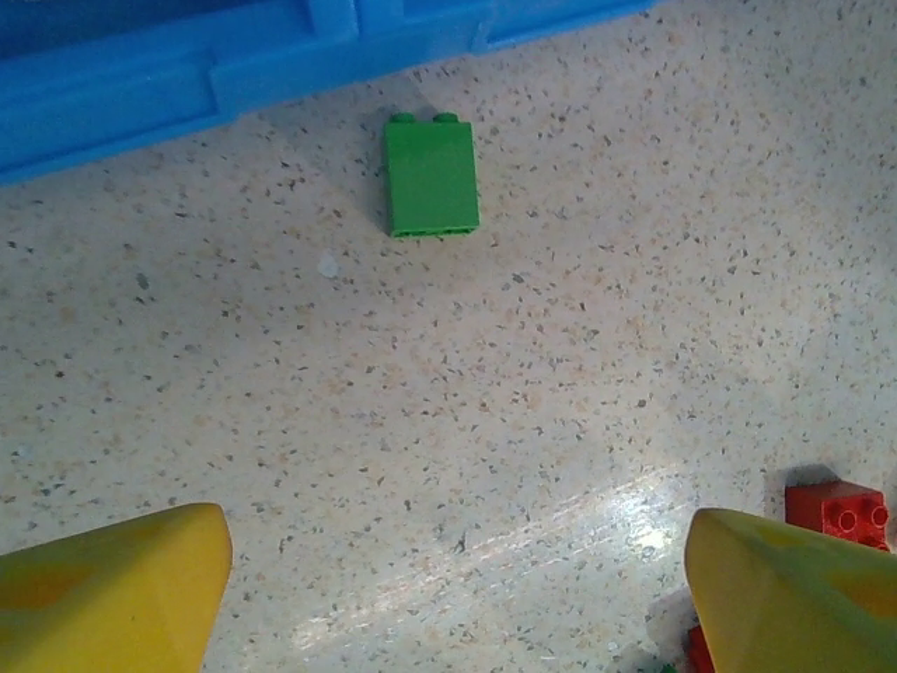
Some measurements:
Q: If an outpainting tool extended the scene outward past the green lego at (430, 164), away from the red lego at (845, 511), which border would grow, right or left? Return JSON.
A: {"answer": "left"}
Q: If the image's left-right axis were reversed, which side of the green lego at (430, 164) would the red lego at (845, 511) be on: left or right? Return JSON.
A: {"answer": "left"}
